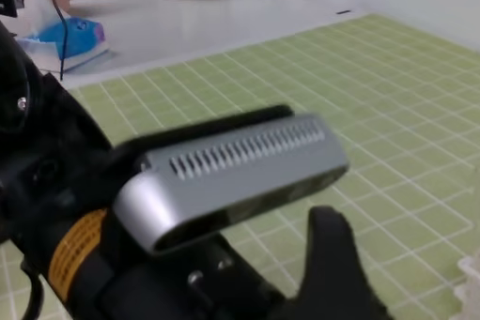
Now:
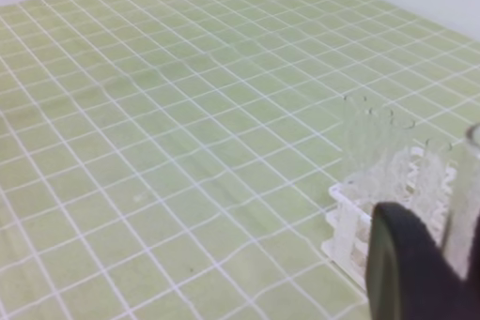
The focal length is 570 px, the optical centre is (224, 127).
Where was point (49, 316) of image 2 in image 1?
out of view
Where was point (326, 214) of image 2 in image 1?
[454, 288]
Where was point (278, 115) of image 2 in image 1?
[396, 181]
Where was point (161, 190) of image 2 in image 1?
[279, 255]
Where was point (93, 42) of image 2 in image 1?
[211, 108]
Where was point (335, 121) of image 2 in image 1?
[458, 188]
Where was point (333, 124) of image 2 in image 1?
[456, 191]
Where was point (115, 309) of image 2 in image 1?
out of view
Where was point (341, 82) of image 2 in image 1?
[462, 147]
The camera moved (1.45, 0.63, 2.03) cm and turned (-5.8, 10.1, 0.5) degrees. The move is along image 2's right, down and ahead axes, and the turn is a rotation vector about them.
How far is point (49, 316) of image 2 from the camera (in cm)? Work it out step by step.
Same point in image 1: out of view, so can't triangulate
Depth ≈ 40.6 cm
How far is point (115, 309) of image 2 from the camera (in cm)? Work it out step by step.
Same point in image 1: out of view, so can't triangulate
Depth ≈ 41.1 cm
